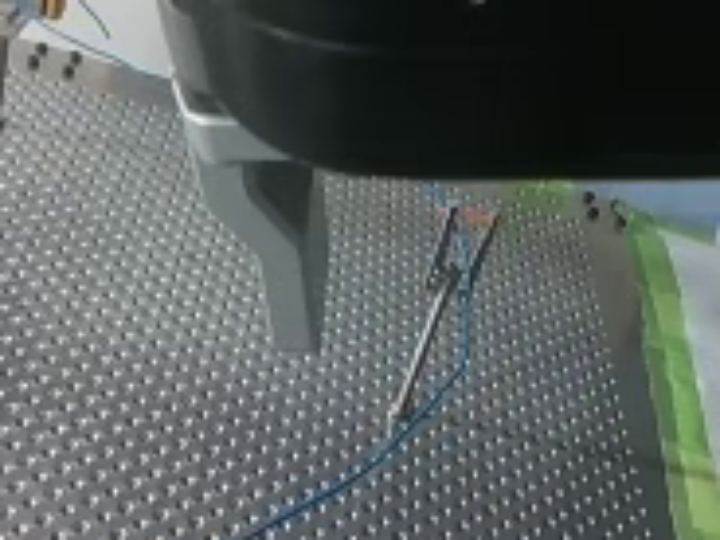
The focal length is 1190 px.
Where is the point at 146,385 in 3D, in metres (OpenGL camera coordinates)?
(-0.136, -0.074, -0.768)

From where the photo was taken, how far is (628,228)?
1.130 metres

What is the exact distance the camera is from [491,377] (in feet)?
2.860

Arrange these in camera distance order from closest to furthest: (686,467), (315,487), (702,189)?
(315,487)
(686,467)
(702,189)

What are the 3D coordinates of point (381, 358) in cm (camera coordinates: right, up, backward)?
(1.6, -6.4, -85.7)

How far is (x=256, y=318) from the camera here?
0.855m

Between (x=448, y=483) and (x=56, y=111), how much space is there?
1.580 feet

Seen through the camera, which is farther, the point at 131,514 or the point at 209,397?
the point at 209,397

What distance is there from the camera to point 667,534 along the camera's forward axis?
30.71 inches

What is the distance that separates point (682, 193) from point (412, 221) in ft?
1.306

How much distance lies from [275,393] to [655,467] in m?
0.276

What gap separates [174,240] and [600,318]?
354 mm

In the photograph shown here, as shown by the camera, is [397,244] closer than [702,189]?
Yes

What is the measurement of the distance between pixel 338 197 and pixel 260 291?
0.561 feet

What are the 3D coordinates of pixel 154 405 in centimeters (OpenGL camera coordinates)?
(-12.8, -8.5, -75.5)

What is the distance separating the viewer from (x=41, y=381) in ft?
2.445

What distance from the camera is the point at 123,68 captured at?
1110mm

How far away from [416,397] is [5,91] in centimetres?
45.1

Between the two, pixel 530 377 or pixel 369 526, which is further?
pixel 530 377

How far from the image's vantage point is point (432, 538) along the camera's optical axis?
28.42 inches

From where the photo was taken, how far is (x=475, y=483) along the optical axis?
0.773 m

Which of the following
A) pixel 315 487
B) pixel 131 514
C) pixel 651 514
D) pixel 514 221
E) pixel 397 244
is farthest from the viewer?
pixel 514 221

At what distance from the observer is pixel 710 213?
1262 mm
